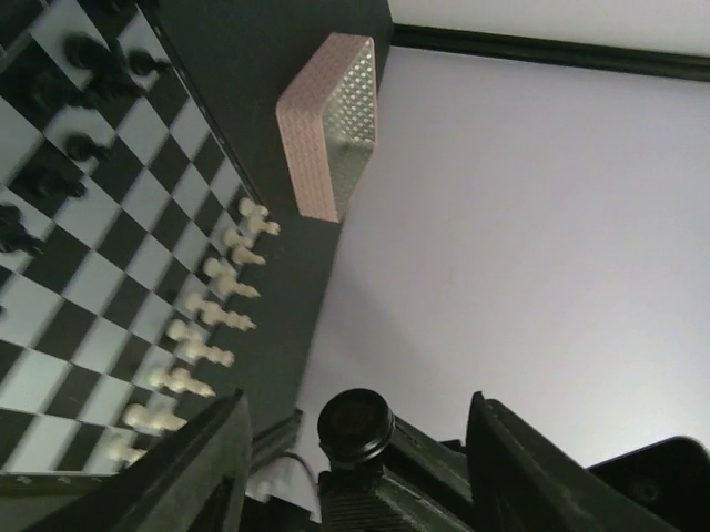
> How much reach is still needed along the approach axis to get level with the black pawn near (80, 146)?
Roughly 15.6 centimeters.
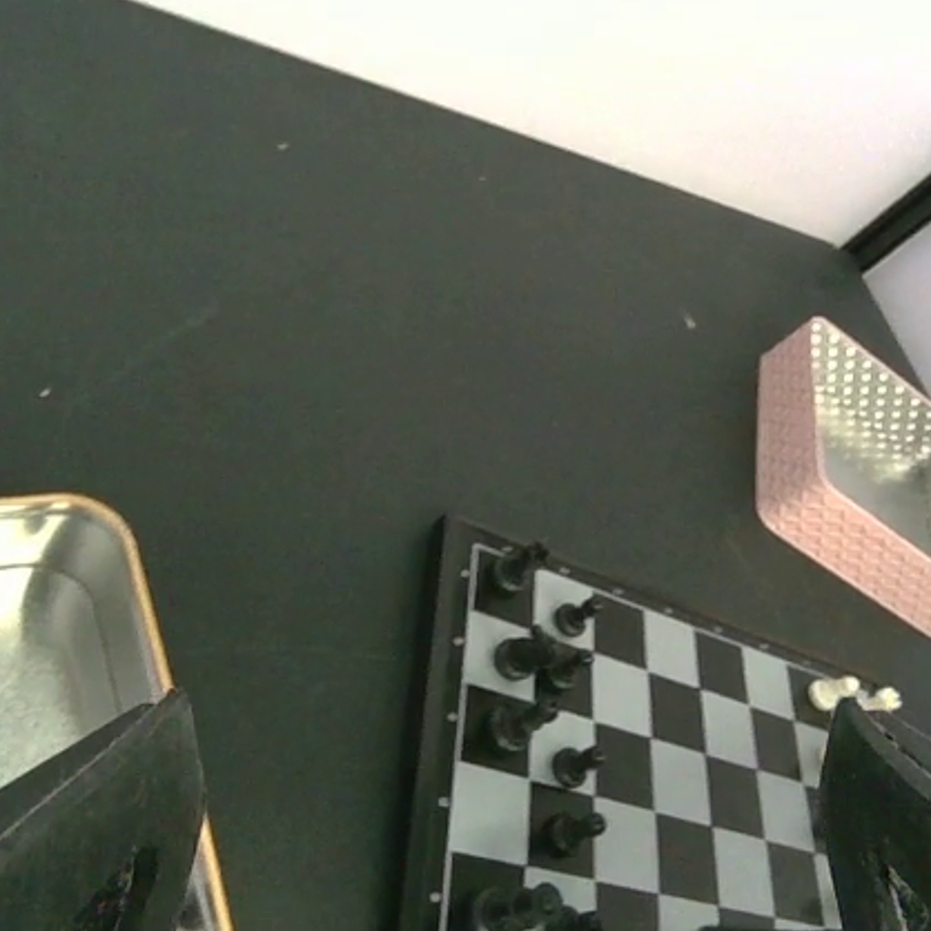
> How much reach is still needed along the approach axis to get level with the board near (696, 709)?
Roughly 24.3 centimeters.
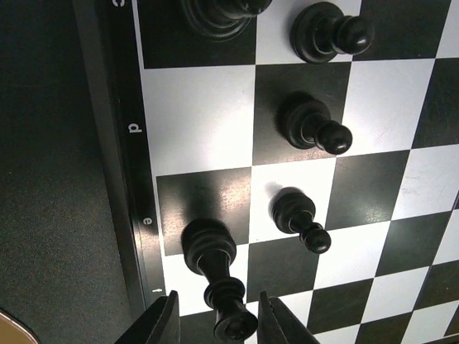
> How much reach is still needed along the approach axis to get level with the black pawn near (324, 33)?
Roughly 2.1 centimeters.
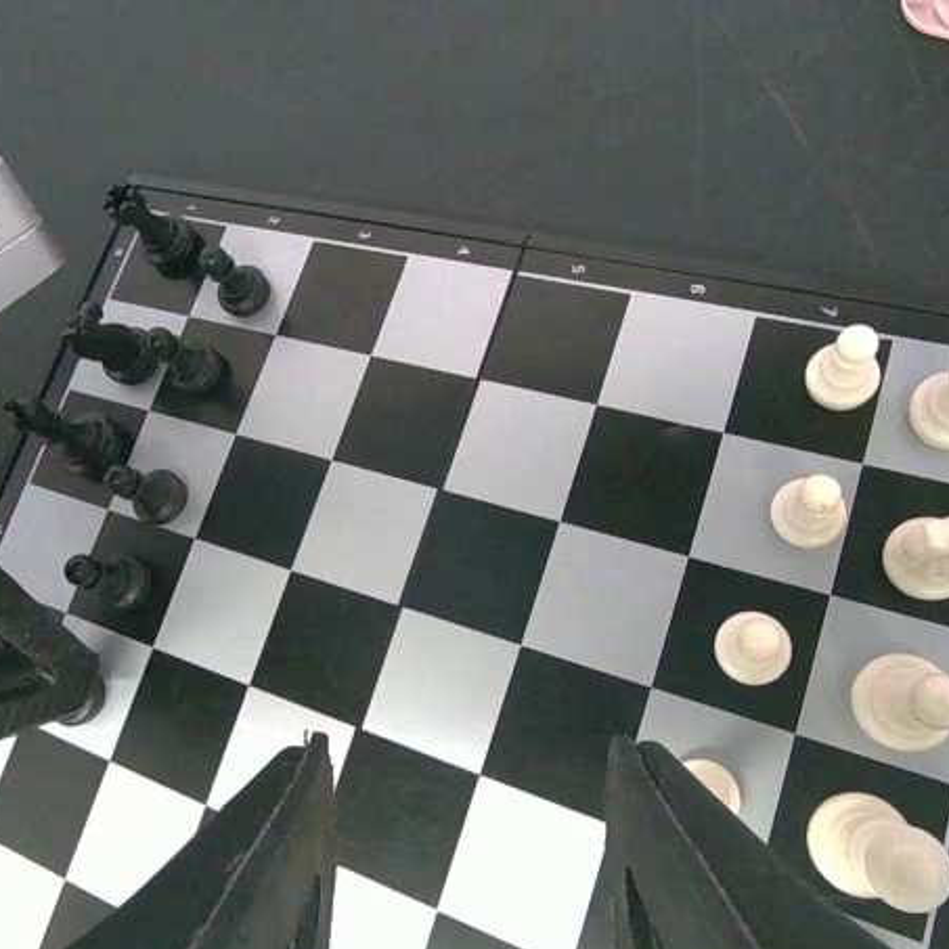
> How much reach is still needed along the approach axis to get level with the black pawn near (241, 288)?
Roughly 16.6 centimeters.
